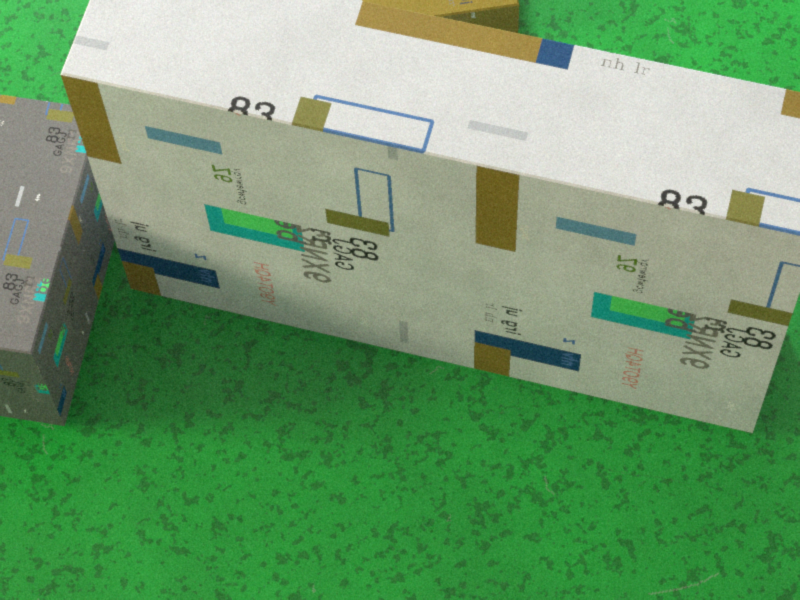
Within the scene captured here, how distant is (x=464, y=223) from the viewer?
0.81 m

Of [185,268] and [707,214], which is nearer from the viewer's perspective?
[707,214]

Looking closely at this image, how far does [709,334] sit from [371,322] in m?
0.16

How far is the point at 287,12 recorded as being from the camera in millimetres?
794

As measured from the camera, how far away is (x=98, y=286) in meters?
0.94

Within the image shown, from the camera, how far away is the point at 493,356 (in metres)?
0.91

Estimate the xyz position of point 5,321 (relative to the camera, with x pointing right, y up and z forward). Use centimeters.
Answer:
(-16.5, -0.9, 85.8)

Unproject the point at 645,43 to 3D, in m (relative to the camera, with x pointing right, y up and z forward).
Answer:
(0.120, 0.125, 1.003)

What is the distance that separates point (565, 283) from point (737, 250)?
0.284 ft

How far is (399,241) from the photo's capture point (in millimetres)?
835

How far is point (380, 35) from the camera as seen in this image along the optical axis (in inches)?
31.02

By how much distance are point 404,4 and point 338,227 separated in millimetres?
187

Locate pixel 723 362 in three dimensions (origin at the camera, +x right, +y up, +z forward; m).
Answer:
(0.135, -0.026, 0.856)

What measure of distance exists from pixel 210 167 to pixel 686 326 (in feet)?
0.67

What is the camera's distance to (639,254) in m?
0.79

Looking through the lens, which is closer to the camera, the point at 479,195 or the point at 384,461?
the point at 479,195

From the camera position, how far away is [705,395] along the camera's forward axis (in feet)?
2.92

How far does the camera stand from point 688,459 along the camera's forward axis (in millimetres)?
908

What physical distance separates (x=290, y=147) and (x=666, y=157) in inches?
5.66

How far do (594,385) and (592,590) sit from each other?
92mm
